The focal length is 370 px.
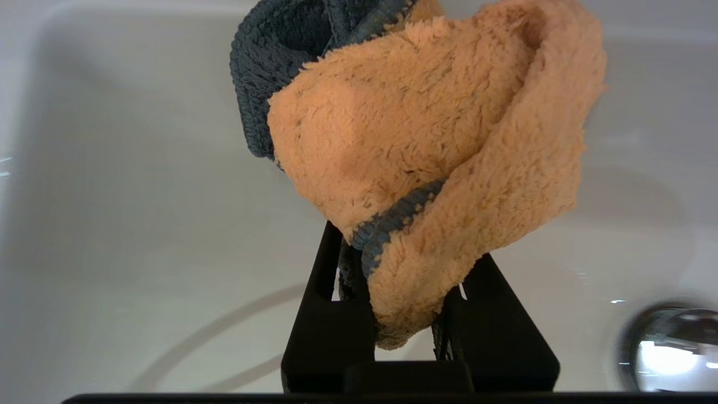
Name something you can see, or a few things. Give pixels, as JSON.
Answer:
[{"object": "orange towel", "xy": [437, 140]}]

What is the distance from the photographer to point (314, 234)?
21.0 centimetres

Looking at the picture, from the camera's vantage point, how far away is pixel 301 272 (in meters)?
0.208
